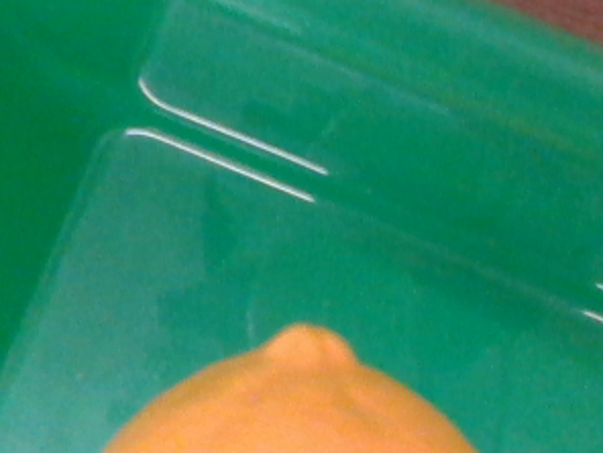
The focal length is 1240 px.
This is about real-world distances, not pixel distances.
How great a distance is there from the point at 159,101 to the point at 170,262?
3.4 cm

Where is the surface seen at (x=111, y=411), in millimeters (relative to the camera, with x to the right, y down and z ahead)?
(-41, 40, 269)

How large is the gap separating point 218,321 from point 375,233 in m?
0.039

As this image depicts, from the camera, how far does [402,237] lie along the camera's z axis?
26.3 centimetres

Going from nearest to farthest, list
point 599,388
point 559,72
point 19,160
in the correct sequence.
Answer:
point 559,72, point 19,160, point 599,388

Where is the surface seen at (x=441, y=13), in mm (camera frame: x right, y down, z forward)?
(15, -23, 133)

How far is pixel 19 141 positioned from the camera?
9.21 inches

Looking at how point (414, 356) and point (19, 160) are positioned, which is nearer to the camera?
point (19, 160)

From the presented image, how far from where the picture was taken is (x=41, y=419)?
270 millimetres

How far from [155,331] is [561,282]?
0.087 m

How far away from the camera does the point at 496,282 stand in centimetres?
26.3

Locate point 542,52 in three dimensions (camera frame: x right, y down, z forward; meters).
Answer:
(0.026, -0.019, 0.134)

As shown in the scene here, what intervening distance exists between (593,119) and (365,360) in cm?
13.8

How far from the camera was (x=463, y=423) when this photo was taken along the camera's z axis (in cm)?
26.5

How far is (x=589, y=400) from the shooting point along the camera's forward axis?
264 mm

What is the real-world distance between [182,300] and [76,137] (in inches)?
1.63

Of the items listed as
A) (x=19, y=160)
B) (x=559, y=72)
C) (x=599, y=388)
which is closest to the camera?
(x=559, y=72)

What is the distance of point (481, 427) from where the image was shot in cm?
26.5

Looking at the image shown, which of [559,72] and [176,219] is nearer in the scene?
[559,72]

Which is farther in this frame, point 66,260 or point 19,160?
point 66,260

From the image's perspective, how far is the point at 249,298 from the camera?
0.872 ft

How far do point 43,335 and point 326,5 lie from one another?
15.6 cm

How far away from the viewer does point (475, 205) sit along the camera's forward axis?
0.838ft
